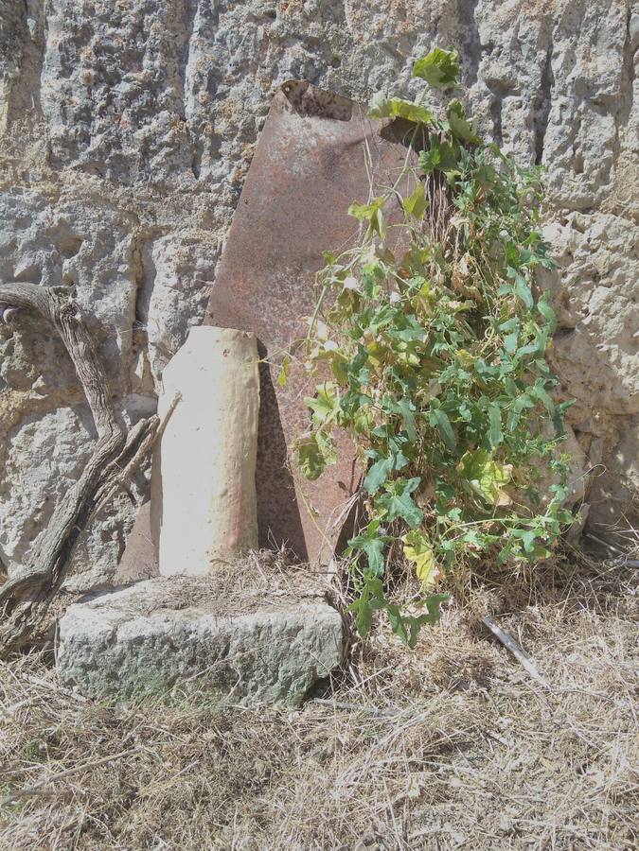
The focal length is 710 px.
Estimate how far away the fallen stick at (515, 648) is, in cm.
169.8
